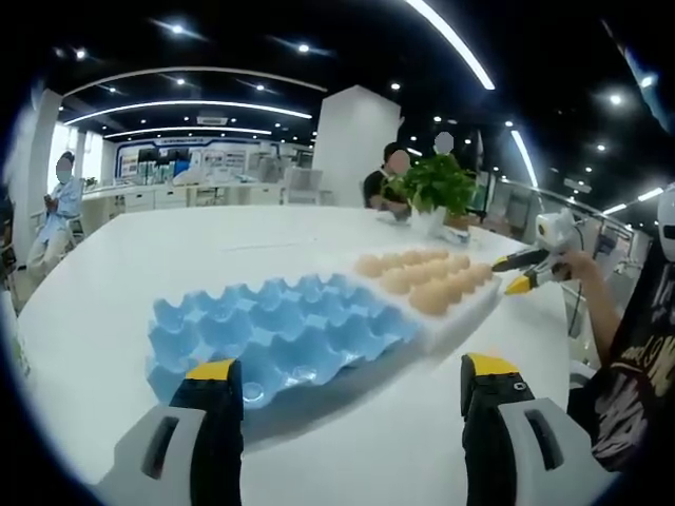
The estimated depth of the white table near x=158, y=253 from the camera is 1.1 ft.
Looking at the blue egg tray near x=276, y=335 and the spot at pixel x=308, y=188, the one further back is the spot at pixel x=308, y=188.
The spot at pixel x=224, y=99 sits 11.2 ft from the camera.
As far as I can tell, the spot at pixel x=195, y=180 is 7.1 ft from the camera.
From the blue egg tray near x=276, y=335 to the white table near x=158, y=253 it is 1.2 ft.
The actual distance between the spot at pixel x=303, y=361 and the spot at pixel x=224, y=99 is close to 17.8 ft.
